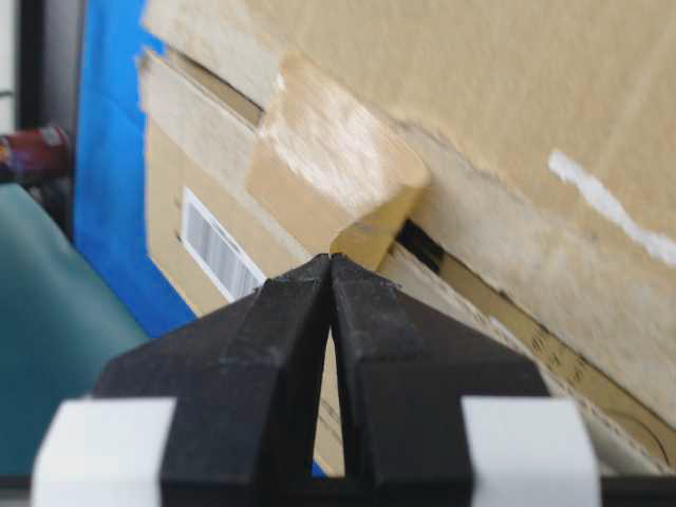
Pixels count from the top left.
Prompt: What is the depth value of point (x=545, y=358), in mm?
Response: 150 mm

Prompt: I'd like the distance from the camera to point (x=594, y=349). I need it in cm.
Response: 13.8 cm

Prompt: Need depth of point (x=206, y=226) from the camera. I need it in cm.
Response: 25.3 cm

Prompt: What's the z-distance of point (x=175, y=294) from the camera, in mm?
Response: 538 mm

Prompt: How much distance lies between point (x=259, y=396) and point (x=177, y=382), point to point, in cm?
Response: 0.9 cm

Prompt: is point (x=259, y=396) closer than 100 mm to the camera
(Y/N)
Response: Y

